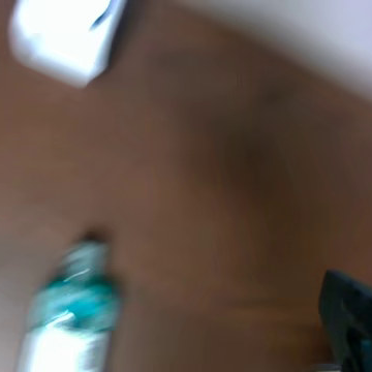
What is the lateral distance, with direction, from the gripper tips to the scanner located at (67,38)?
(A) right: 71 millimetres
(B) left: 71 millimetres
B
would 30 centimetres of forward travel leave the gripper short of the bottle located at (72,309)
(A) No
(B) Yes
A
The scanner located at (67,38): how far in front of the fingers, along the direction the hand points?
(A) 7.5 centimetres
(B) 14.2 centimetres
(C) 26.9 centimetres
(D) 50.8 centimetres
C
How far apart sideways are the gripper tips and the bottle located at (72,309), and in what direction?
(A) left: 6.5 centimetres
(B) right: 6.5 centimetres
A
